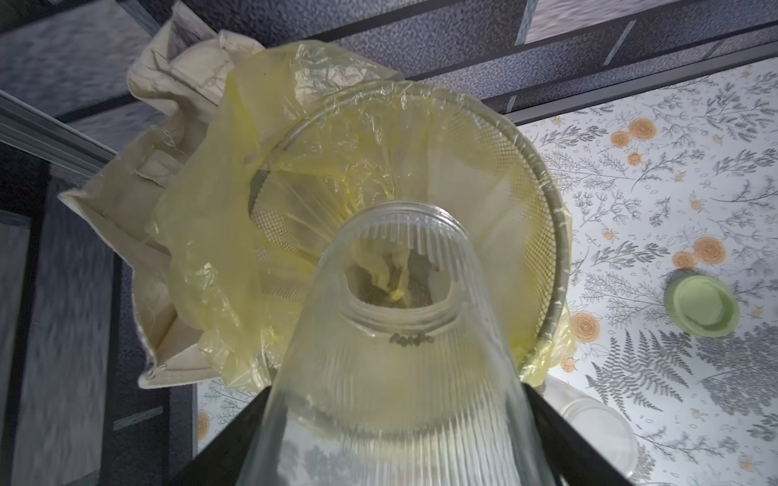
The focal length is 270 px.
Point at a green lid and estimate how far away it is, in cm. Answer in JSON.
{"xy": [701, 304], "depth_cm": 38.4}
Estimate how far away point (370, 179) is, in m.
0.280
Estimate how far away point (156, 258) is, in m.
0.217
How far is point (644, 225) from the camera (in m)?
0.425
